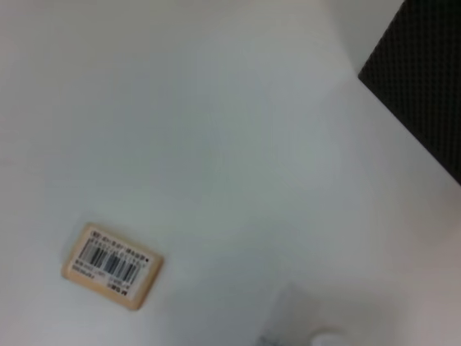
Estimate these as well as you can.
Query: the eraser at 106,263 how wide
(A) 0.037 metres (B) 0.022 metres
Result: (B)
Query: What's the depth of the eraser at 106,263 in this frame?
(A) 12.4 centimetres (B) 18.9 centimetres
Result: (B)
